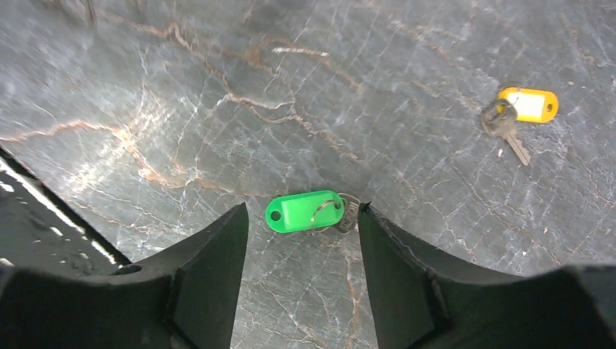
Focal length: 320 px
Viewing this photo on a small screen that starts at the top and scrolls down, which of the green key at 304,211 or the yellow key at 535,102 comes into view first?
The yellow key
Consider two statements: the yellow key at 535,102 is to the right of the green key at 304,211, and the yellow key at 535,102 is to the left of the green key at 304,211. Which statement holds, the first claim or the second claim?
The first claim
If this photo were mirrored by mistake, on which side of the green key at 304,211 would the yellow key at 535,102 appear, left or right?
Left
Viewing this photo on a small screen that starts at the top and scrolls down, which of the yellow key at 535,102 or the green key at 304,211 comes into view first?
The yellow key
